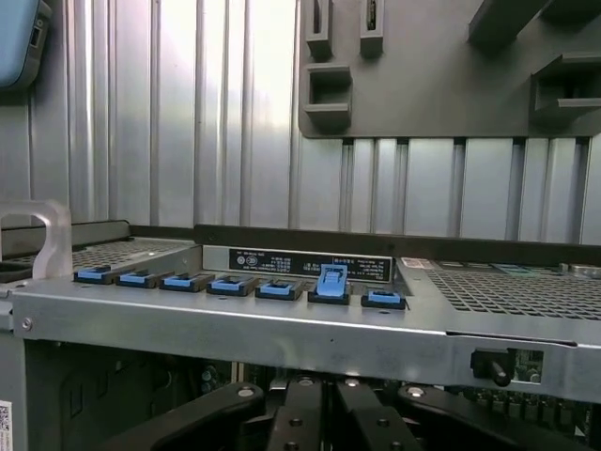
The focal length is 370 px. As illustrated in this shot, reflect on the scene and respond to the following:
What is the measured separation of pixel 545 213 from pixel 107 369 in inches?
11.71

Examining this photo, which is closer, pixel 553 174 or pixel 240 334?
pixel 240 334

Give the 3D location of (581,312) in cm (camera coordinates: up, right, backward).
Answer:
(-3.1, 10.7, -13.9)

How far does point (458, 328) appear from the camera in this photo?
11.6 cm

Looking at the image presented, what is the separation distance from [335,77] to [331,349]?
7.54 inches

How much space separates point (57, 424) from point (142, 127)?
0.736 feet

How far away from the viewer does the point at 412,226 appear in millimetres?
276

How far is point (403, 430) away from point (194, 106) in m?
0.28

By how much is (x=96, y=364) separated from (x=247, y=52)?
0.24m

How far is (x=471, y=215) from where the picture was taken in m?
0.27

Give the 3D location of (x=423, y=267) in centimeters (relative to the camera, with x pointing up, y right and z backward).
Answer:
(-2.3, 7.6, -22.9)

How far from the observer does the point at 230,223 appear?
0.980ft

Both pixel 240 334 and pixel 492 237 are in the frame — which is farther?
pixel 492 237

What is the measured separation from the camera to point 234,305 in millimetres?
133

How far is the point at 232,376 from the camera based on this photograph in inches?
10.97

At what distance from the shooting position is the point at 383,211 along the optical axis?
279mm

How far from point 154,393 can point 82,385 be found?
0.244 ft

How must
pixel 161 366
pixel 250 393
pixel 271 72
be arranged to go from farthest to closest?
pixel 271 72 > pixel 161 366 > pixel 250 393

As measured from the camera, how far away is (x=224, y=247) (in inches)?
11.36

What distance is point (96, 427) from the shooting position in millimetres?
190

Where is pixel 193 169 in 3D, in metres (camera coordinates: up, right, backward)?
(0.049, -0.086, -0.301)

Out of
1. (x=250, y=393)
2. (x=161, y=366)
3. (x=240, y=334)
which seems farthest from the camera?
(x=161, y=366)

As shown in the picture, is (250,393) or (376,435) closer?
(376,435)
